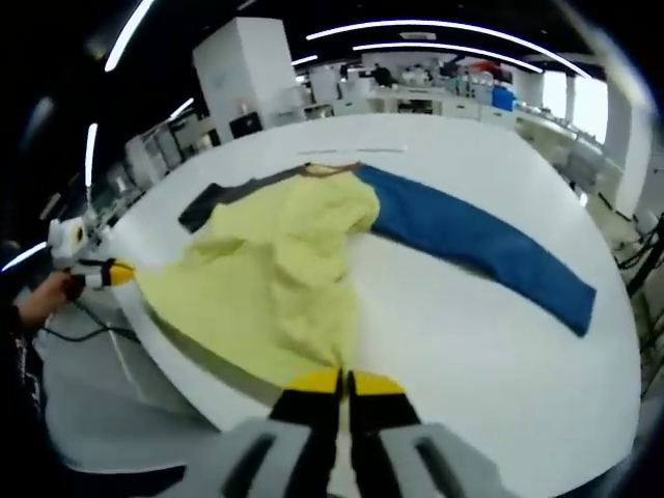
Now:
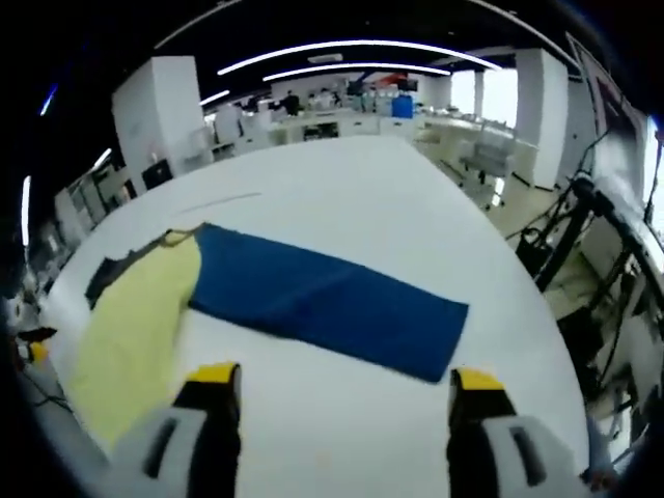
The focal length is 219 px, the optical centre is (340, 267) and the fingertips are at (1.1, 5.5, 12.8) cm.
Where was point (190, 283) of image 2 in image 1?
[367, 211]
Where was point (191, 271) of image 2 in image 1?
[364, 200]
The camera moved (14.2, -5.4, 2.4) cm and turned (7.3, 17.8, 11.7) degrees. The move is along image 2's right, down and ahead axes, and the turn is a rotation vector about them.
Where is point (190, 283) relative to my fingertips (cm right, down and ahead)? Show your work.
Match in image 1: (367, 211)
Lens distortion: too large to triangulate
Depth ≈ 24.1 cm
Right of the camera ≈ -20.0 cm
Down from the camera ≈ 2.2 cm
Offset = (right, down, depth) - fingertips = (-20.0, 2.2, 24.1) - (1.1, 5.5, 12.8) = (-21.1, -3.3, 11.3) cm
Between the fingers? no
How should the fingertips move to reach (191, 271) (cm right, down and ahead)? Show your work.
Match in image 1: (364, 200)
Lens distortion: too large to triangulate
Depth ≈ 26.2 cm
Right of the camera ≈ -21.5 cm
Down from the camera ≈ 0.6 cm
Offset = (right, down, depth) - fingertips = (-21.5, 0.6, 26.2) - (1.1, 5.5, 12.8) = (-22.6, -4.9, 13.4) cm
Between the fingers? no
